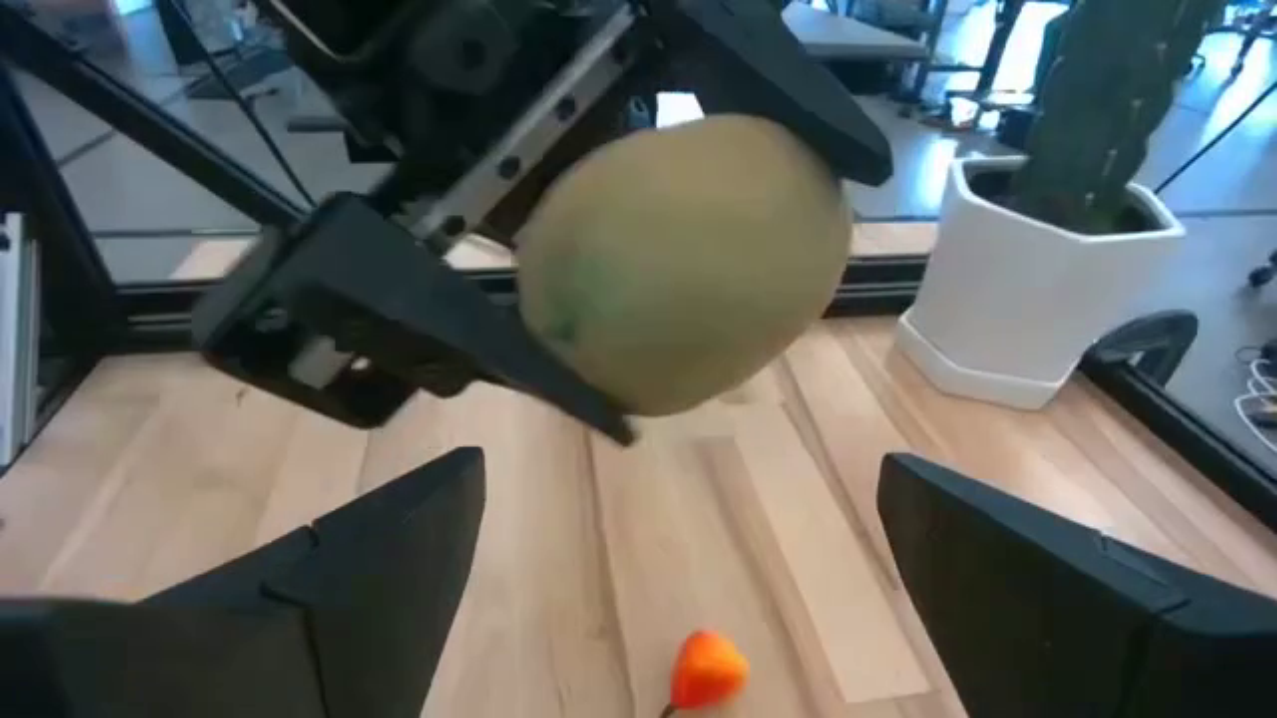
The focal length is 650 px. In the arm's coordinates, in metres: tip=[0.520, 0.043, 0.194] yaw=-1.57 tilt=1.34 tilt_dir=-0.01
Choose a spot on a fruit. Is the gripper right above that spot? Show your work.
Fruit: pixel (679, 264)
Going straight down, the gripper lands: below the picture
Offset right in the picture ≈ -0.005 m
Offset up in the picture ≈ 0.014 m
Picture right, in the arm's axes = (cos(yaw), sin(yaw)) = (cos(-1.57), sin(-1.57)) = (0.001, -1.000)
Picture up, in the arm's axes = (-sin(yaw), cos(yaw)) = (1.000, 0.001)
Move = offset right * picture right + offset up * picture up = -0.005 * (0.001, -1.000) + 0.014 * (1.000, 0.001) = (0.014, 0.005) m
Goal = tip + move = (0.520, 0.043) + (0.014, 0.005) = (0.534, 0.048) m
Distance to move = sqrt(0.014^2 + 0.005^2) = 0.015 m
Lined up (within 0.02 m)? 0.015 < 0.02, so yes
